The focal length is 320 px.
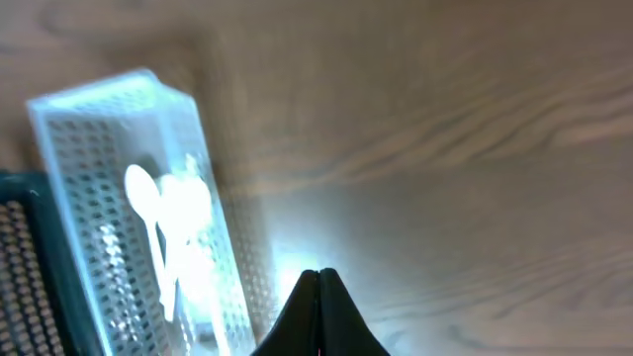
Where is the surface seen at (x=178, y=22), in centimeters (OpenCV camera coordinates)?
(-15.0, -17.2, 35.4)

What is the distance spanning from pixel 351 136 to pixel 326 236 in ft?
0.379

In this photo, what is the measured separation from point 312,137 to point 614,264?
34.2 cm

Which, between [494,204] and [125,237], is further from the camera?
[125,237]

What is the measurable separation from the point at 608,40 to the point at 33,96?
632 millimetres

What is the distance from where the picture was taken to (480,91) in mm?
326

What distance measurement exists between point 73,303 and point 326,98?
0.405m

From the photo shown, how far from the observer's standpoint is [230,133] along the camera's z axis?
0.363m

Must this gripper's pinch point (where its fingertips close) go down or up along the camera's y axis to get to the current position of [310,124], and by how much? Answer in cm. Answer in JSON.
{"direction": "up", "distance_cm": 9.2}

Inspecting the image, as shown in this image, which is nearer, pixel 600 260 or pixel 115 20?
pixel 600 260

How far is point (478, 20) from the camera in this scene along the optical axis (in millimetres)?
318

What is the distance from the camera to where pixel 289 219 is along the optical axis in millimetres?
368

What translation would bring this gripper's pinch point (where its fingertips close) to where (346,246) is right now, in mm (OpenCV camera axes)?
(38, 44, 269)

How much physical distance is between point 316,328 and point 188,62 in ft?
1.189

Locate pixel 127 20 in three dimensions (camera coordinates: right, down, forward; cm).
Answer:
(-21.2, -17.8, 36.1)

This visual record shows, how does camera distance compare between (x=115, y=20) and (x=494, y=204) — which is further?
(x=115, y=20)

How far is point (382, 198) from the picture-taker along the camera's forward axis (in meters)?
0.352

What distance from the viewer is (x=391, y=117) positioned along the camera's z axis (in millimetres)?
340

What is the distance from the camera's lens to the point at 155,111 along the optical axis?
1.199ft

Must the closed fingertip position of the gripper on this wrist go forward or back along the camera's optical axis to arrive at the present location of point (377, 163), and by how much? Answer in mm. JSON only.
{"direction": "forward", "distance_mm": 253}

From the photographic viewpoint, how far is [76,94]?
0.944 feet

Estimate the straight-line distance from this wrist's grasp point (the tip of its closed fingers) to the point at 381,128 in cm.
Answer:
27.2

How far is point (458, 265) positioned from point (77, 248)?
1.279ft

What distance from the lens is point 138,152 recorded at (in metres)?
0.375

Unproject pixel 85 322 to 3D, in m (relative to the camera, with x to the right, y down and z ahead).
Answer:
(-0.290, 0.186, 0.404)
